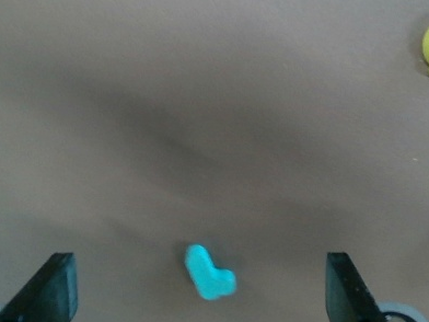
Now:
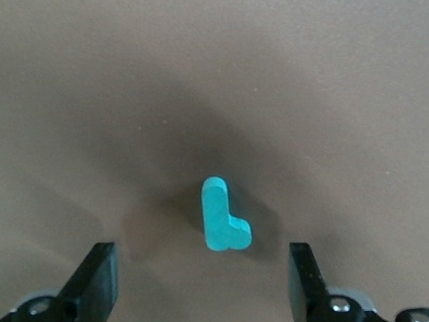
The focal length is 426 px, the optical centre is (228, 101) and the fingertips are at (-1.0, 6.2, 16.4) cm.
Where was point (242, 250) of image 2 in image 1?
[229, 295]
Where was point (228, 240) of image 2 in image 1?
[214, 289]
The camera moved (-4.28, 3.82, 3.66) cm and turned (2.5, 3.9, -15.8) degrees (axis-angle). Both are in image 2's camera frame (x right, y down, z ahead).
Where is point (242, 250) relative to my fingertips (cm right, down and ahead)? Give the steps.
Match in image 1: (229, 295)
Lens distortion: small
Corrected for the turn = (229, 295) rotated by (-2.5, -3.9, 15.8) degrees = (143, 308)
Parallax in x = 143 - 242 = -99 px
Pixels from centre = 143 - 228 = -85 px
Depth = (focal length · move right - pixels from centre · move ahead) / parallax = (426 · (-4.28) - (-85) · 3.66) / (-99) = (-1823.28 - (-311.1)) / (-99) = -1512.18 / (-99) = 15.3 cm
Right of the camera = (x - centre x) · depth / focal length = (242 - 228) · 15.3 / 426 = 0.5 cm
Down from the camera = (y - centre y) · depth / focal length = (250 - 101) · 15.3 / 426 = 5.4 cm
Offset = (right, down, depth) - fingertips = (0.5, 5.4, 15.3) - (-1.0, 6.2, 16.4) = (1.5, -0.8, -1.1) cm
Would the fingertips close on that exact spot? yes
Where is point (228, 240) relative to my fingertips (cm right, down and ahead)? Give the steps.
Match in image 1: (214, 289)
Lens distortion: small
Corrected for the turn = (214, 289) rotated by (-2.5, -3.9, 15.8) degrees = (130, 298)
Parallax in x = 130 - 228 = -98 px
Pixels from centre = 130 - 228 = -98 px
Depth = (focal length · move right - pixels from centre · move ahead) / parallax = (426 · (-4.28) - (-98) · 3.66) / (-98) = (-1823.28 - (-358.68)) / (-98) = -1464.6 / (-98) = 14.9 cm
Right of the camera = (x - centre x) · depth / focal length = (228 - 228) · 14.9 / 426 = 0.0 cm
Down from the camera = (y - centre y) · depth / focal length = (240 - 101) · 14.9 / 426 = 4.9 cm
Offset = (right, down, depth) - fingertips = (0.0, 4.9, 14.9) - (-1.0, 6.2, 16.4) = (1.0, -1.3, -1.5) cm
Would the fingertips close on that exact spot? maybe
